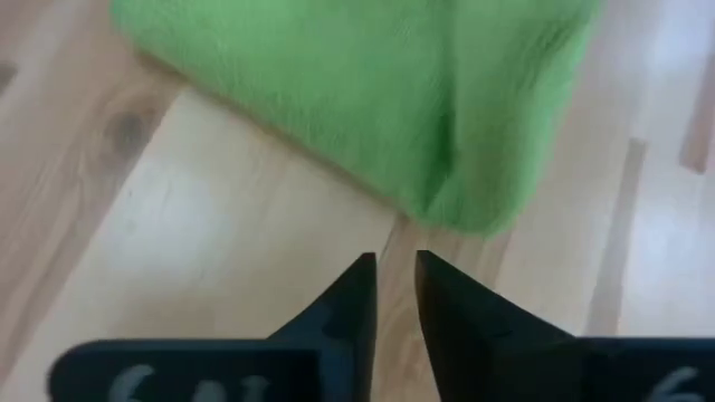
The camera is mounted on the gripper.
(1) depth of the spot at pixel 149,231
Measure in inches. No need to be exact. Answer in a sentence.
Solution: The z-distance from the camera to the spot at pixel 149,231 is 5in.
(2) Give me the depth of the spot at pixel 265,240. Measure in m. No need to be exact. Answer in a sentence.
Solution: In this image, the depth of the spot at pixel 265,240 is roughly 0.13m.
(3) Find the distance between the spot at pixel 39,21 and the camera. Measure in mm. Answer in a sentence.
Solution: The spot at pixel 39,21 appears at a camera distance of 126mm.
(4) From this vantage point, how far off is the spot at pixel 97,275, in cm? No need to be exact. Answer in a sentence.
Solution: The spot at pixel 97,275 has a depth from the camera of 12cm.
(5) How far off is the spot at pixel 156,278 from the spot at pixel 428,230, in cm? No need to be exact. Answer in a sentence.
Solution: The real-world distance between the spot at pixel 428,230 and the spot at pixel 156,278 is approximately 10cm.
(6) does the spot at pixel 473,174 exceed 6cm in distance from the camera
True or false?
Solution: True
